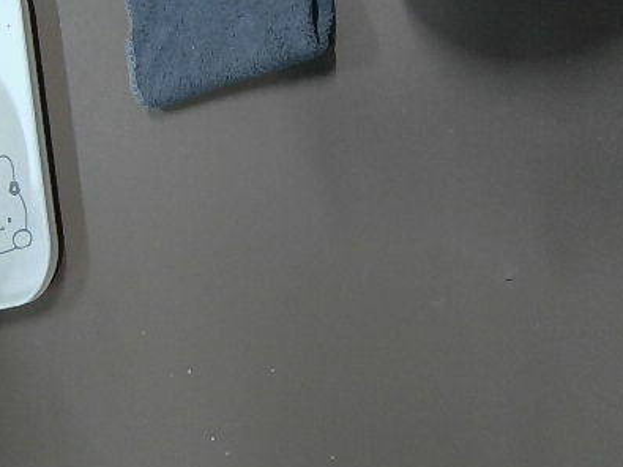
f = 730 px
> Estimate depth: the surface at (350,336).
Roughly 348 mm from the viewpoint.
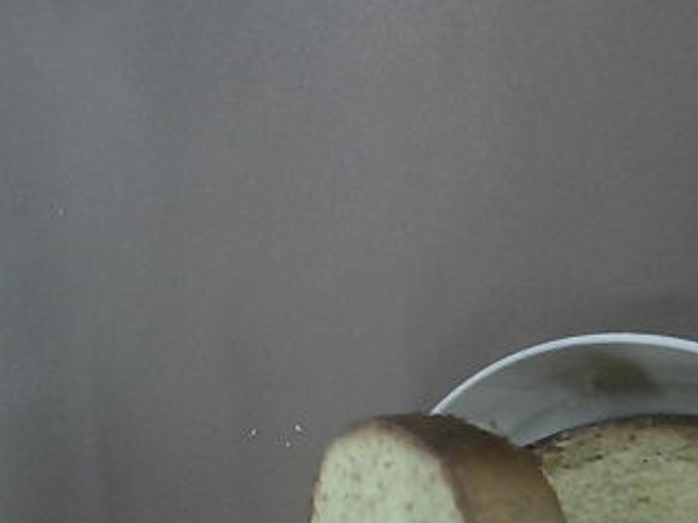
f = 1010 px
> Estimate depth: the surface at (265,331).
Roughly 372 mm from the viewpoint.
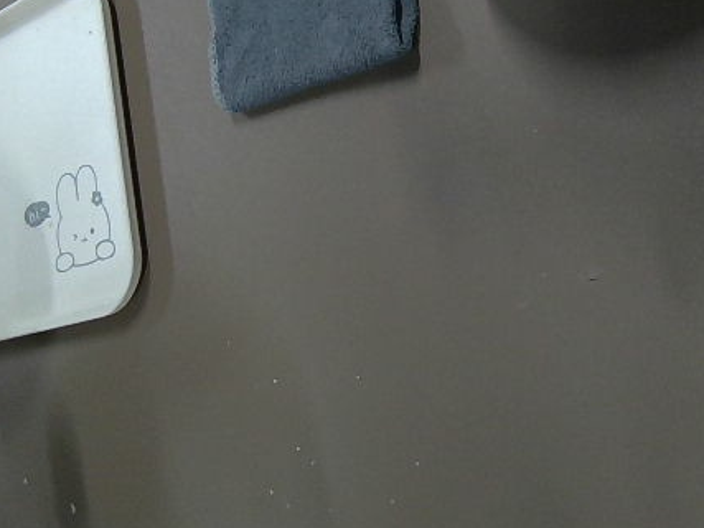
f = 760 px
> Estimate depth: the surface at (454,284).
Roughly 349 mm from the viewpoint.
